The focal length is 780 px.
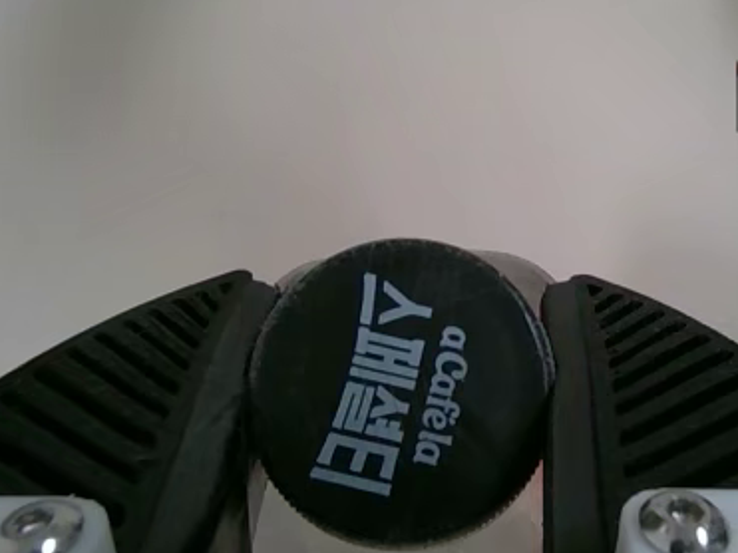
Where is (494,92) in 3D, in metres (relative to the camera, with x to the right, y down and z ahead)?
(0.059, -0.086, 0.356)

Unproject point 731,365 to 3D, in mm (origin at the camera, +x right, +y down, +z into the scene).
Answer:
(45, 11, 93)

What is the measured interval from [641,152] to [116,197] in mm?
237

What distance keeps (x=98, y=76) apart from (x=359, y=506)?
1.097ft

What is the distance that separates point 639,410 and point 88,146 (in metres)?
0.330

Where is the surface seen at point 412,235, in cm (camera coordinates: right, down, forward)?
(2.0, -1.8, 33.7)

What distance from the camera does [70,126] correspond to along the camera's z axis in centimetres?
37.3

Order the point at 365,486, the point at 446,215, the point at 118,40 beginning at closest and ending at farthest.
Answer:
the point at 365,486, the point at 446,215, the point at 118,40

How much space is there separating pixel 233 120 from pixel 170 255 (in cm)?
6.9

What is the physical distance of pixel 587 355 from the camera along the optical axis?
10.1 cm

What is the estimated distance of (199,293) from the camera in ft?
0.392

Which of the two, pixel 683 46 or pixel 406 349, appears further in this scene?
pixel 683 46

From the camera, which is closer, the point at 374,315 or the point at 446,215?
the point at 374,315

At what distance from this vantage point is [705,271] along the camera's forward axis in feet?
1.044

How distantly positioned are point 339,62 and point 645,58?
147mm

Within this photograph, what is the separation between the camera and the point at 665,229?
32.6 centimetres

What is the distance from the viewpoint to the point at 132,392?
9.9 centimetres

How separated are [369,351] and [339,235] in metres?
0.241

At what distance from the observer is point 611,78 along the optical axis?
0.352 metres

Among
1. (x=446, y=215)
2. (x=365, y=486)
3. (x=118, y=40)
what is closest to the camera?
(x=365, y=486)

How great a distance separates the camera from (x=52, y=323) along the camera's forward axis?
0.343 m

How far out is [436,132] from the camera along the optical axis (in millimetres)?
352

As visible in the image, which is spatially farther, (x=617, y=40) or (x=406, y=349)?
(x=617, y=40)
